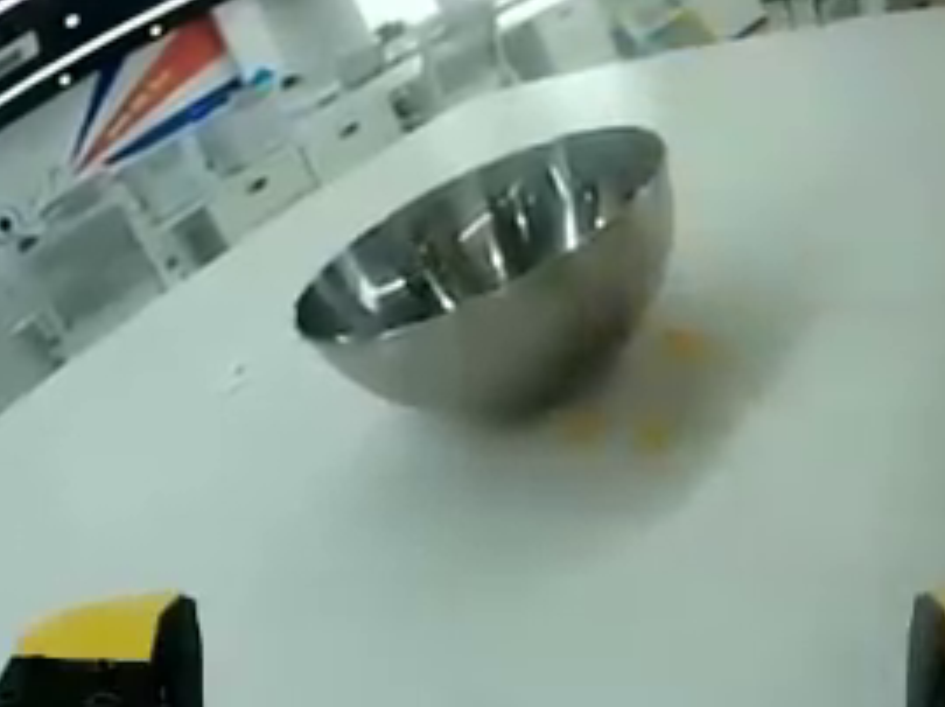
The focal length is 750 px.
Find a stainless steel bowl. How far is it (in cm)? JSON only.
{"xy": [484, 341], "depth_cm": 28.8}
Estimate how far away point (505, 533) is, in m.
0.288
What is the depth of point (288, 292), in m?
0.761
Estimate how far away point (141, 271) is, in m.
2.138
